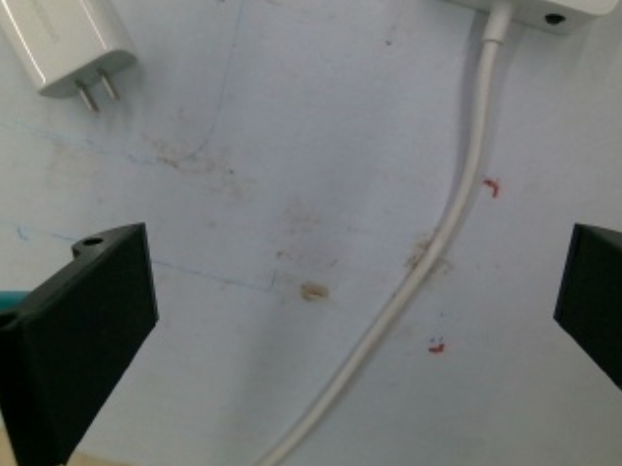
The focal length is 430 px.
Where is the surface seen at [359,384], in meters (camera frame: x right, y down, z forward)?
(0.029, 0.090, 0.253)

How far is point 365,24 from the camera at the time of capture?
0.217m

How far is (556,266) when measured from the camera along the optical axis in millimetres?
238

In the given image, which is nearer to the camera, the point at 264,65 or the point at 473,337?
the point at 264,65

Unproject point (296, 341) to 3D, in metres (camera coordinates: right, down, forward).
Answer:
(-0.009, 0.063, 0.249)

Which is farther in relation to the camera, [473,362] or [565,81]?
[473,362]

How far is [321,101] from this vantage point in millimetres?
224

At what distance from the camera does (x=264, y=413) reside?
0.846 feet

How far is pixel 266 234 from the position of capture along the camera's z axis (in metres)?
0.238

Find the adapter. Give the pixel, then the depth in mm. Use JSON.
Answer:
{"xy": [62, 42], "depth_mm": 194}

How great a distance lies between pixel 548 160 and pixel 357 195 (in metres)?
0.104

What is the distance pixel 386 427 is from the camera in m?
0.258

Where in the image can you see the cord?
(430, 254)

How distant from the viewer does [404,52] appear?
0.717ft

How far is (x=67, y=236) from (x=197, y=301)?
0.081m

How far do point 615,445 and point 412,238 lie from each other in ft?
0.606

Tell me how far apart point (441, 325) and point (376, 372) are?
1.86 inches

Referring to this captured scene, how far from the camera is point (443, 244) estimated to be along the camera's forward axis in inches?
9.18
